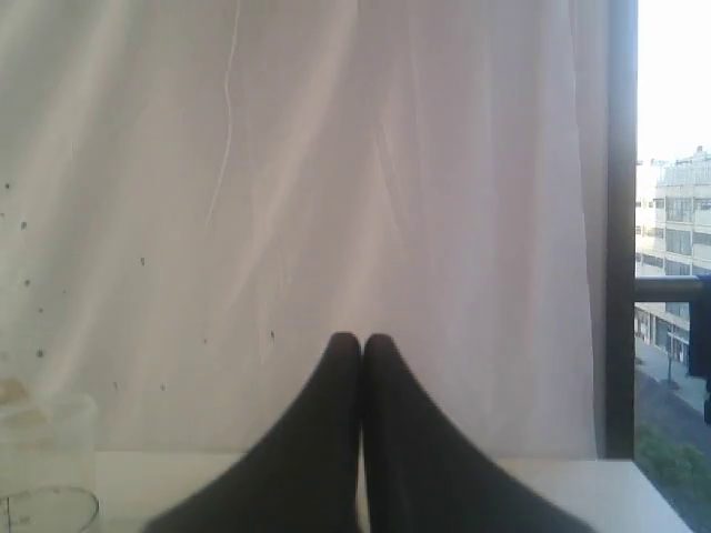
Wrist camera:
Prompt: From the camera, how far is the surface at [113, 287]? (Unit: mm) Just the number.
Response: 779

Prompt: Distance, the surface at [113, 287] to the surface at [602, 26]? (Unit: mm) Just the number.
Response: 737

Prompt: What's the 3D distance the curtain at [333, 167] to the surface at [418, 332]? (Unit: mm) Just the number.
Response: 250

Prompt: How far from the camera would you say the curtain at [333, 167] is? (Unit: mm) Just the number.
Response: 730

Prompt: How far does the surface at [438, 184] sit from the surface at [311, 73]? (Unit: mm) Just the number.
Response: 222

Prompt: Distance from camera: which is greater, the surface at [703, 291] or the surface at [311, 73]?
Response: surface at [703, 291]

